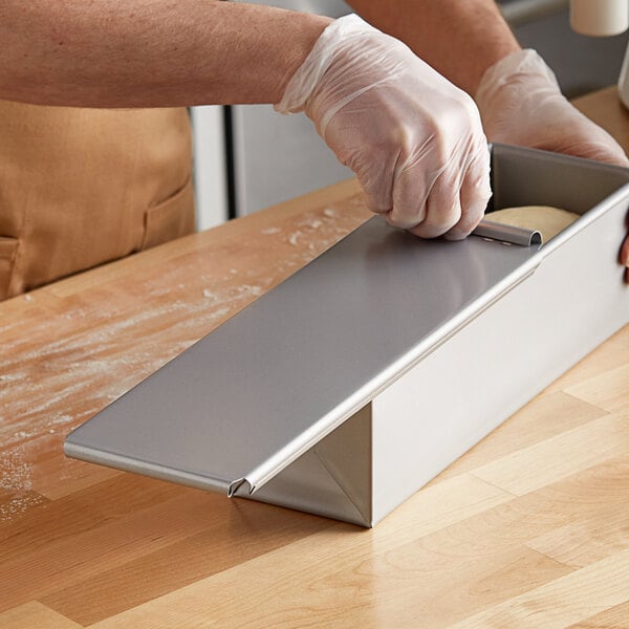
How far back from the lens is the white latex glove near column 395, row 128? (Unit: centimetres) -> The camera is 111.9 cm from the white latex glove near column 395, row 128.
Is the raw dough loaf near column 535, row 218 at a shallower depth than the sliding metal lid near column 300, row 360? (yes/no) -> No
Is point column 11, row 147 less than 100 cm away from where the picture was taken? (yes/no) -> No
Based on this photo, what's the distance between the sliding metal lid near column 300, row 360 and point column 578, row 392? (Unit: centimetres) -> 23.4 cm or so.
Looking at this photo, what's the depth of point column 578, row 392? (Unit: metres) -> Maybe 1.156 m.
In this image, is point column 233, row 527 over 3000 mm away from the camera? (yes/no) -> No
